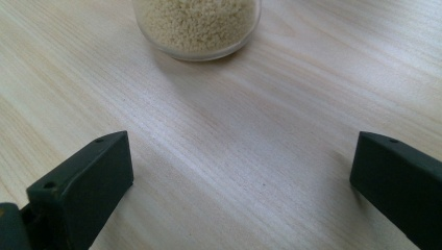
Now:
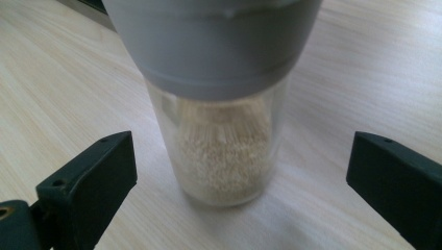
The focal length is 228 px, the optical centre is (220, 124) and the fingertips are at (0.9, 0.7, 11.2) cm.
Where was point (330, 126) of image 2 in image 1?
[327, 3]
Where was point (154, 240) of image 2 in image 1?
[114, 100]
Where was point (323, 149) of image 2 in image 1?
[316, 22]
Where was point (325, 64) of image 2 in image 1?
out of view
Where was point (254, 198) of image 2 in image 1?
[231, 57]
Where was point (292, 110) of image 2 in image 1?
out of view
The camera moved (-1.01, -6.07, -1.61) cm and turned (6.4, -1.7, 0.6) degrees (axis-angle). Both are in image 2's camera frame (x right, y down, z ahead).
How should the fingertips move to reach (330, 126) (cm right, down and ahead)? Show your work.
In image 1: (327, 3)
Lens distortion: small
With the camera's turn undone = (327, 3) rotated by (-6.4, 1.7, -0.6) degrees = (329, 31)
Parallax in y = 31 − 126 = -95 px
Pixels from centre = 31 − 124 = -93 px
Depth = (focal length × move down − pixels from centre × move ahead) ÷ parallax = (228 × (-6.07) − (-93) × (-1.61)) ÷ (-95) = (-1383.96 − 149.73) ÷ (-95) = -1533.69 ÷ (-95) = 16.1 cm
Right of the camera = (x − centre x) × depth ÷ focal length = (330 − 220) × 16.1 ÷ 228 = 7.8 cm
Down from the camera = (y − centre y) × depth ÷ focal length = (126 − 124) × 16.1 ÷ 228 = 0.1 cm
From the fingertips = (right, down, depth) − fingertips = (7.8, 0.1, 16.1) − (0.9, 0.7, 11.2) = (6.9, -0.6, 4.9) cm
Is that point where the fingertips would close? no
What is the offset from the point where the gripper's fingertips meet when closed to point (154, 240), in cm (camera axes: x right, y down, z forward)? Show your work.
In image 1: (114, 100)
Lens distortion: small
With the camera's turn undone = (114, 100) rotated by (-6.4, 1.7, -0.6) degrees = (123, 127)
Parallax in y = 127 − 240 = -113 px
Pixels from centre = 127 − 124 = 3 px
Depth = (focal length × move down − pixels from centre × move ahead) ÷ parallax = (228 × (-6.07) − 3 × (-1.61)) ÷ (-113) = (-1383.96 − (-4.83)) ÷ (-113) = -1379.13 ÷ (-113) = 12.2 cm
Right of the camera = (x − centre x) × depth ÷ focal length = (154 − 220) × 12.2 ÷ 228 = -3.5 cm
Down from the camera = (y − centre y) × depth ÷ focal length = (240 − 124) × 12.2 ÷ 228 = 6.2 cm
From the fingertips = (right, down, depth) − fingertips = (-3.5, 6.2, 12.2) − (0.9, 0.7, 11.2) = (-4.4, 5.5, 1.0) cm
Is that point where the fingertips would close? no
